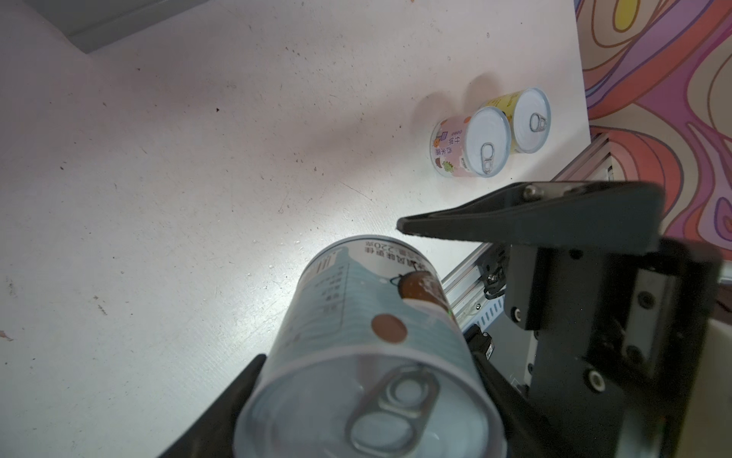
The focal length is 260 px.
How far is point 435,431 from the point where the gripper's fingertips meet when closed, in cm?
3.1

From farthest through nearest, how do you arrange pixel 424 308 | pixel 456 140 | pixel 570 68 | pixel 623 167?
pixel 623 167
pixel 570 68
pixel 456 140
pixel 424 308

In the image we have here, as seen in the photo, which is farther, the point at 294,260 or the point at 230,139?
the point at 294,260

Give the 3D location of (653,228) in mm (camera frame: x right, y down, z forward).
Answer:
(89, 1, 80)

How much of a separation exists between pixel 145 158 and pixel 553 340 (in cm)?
30.7

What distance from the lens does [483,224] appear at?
0.297 ft

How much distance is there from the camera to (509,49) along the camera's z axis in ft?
1.224

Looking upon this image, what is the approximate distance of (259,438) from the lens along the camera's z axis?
6.7 cm

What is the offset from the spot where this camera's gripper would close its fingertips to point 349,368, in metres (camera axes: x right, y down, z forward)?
(-0.004, -0.018, -0.032)

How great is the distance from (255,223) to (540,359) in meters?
0.247

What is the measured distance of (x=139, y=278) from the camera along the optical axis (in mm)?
224

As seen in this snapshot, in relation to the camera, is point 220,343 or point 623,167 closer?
point 220,343

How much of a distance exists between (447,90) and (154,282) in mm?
379

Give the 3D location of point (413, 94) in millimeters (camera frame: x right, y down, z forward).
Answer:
(55, -150, 316)

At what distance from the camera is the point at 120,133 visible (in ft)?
0.671

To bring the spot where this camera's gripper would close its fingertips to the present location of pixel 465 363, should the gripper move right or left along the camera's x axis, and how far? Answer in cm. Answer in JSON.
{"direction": "right", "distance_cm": 2.7}

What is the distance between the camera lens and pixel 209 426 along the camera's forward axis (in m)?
0.067

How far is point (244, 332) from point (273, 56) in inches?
10.24

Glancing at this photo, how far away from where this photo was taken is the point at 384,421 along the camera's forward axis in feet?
0.221

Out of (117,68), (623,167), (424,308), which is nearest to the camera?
(424,308)

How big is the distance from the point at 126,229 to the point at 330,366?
250mm

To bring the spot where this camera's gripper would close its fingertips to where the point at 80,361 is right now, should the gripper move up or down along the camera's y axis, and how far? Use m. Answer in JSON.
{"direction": "down", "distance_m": 0.056}

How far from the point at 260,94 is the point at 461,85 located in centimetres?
25.6

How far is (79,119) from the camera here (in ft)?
0.635

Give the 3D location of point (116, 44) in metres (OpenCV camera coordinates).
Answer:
(-0.194, -0.129, 0.196)

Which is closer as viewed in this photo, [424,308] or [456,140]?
[424,308]

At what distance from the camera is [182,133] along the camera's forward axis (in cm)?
22.2
